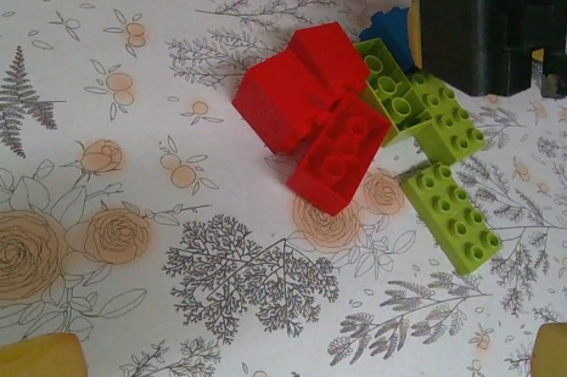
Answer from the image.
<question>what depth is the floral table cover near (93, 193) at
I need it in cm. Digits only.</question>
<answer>21.6</answer>
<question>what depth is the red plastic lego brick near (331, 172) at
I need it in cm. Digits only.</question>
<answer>24.9</answer>
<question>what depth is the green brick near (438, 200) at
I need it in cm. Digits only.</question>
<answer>27.2</answer>
